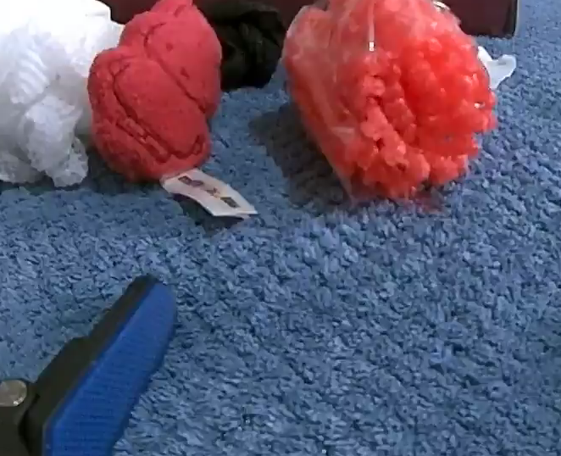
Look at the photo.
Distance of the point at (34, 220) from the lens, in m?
around 0.146 metres
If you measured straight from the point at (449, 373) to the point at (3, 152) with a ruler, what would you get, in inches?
around 5.6 inches
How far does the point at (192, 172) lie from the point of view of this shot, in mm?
around 158 millimetres
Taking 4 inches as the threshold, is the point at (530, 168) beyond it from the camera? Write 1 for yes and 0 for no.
1
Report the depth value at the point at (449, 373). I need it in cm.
around 9.3 centimetres
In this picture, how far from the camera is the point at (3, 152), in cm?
around 15.1 centimetres
